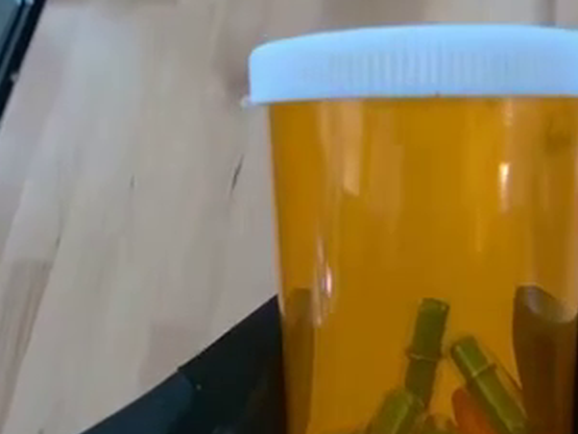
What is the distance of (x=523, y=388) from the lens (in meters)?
0.073

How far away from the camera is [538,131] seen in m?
0.069

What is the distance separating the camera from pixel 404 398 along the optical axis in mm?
73

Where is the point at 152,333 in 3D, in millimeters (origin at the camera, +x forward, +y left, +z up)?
(471, 99, -86)

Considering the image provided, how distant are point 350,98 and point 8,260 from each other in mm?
512

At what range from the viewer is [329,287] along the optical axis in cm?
7.6

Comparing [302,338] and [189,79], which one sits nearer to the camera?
[302,338]

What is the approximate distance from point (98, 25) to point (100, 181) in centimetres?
17.1

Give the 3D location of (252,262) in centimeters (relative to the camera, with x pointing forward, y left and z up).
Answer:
(47.6, 2.6, -3.4)

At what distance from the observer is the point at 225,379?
0.070m

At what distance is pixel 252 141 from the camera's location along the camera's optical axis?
0.520 m

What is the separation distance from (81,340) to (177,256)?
93 millimetres

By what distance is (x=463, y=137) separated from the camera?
2.67 inches

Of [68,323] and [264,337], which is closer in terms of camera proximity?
[264,337]

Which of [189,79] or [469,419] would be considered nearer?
[469,419]

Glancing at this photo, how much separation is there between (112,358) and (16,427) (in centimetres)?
8.1

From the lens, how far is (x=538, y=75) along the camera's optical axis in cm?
6.7

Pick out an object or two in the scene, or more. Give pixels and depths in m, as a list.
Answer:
- large orange medicine bottle (429, 252): 0.071 m
